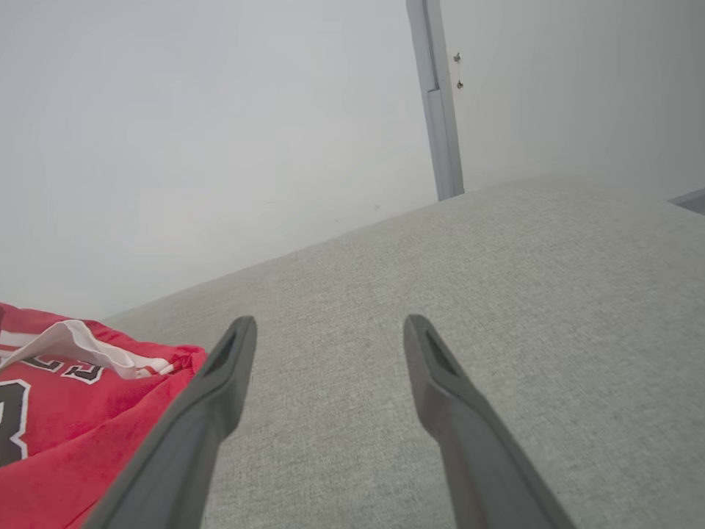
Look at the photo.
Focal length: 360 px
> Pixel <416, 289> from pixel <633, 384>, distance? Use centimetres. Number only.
14.1
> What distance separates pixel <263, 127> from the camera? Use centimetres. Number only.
51.2
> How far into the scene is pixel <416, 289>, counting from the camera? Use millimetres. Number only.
291
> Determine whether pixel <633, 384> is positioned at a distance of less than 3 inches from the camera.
no
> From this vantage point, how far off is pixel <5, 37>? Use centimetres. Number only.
38.9
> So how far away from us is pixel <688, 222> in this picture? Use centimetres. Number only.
29.5
